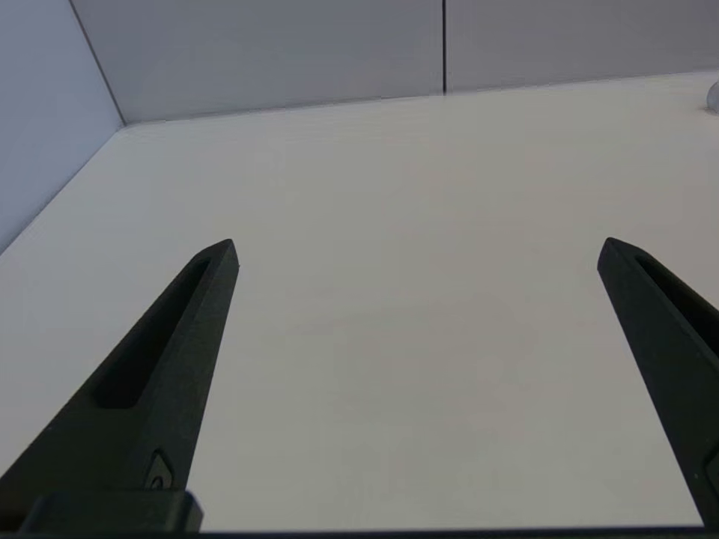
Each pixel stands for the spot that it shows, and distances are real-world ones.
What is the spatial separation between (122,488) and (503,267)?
0.986 ft

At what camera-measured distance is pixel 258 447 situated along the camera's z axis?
247 mm

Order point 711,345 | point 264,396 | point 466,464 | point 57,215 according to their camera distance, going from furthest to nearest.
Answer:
point 57,215 > point 264,396 > point 466,464 > point 711,345

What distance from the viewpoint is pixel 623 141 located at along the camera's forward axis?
45.8 cm

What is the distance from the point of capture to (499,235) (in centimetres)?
36.3

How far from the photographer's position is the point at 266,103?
60.8 cm

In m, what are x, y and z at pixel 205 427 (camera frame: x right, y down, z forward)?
(-0.081, 0.084, 0.261)

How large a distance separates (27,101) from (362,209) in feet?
1.089

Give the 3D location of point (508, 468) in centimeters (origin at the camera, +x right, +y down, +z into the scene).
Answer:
(7.0, 9.3, 22.0)

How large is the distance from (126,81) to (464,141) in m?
0.408

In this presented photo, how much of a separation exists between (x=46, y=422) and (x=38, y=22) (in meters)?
0.408

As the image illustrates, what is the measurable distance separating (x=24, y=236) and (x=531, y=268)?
1.430ft

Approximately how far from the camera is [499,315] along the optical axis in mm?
297

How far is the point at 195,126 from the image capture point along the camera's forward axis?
2.010 feet

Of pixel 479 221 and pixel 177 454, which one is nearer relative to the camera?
pixel 177 454

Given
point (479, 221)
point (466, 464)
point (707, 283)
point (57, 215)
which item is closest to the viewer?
point (466, 464)

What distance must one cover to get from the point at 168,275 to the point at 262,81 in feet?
1.040

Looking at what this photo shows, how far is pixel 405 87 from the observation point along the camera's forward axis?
1.947ft

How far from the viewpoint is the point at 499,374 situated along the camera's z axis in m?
0.262

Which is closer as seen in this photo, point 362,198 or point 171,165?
point 362,198

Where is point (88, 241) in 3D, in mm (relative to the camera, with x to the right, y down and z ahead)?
(-231, -24, 427)

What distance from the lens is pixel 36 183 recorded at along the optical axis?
1.546 ft

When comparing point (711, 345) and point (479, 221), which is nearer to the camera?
point (711, 345)
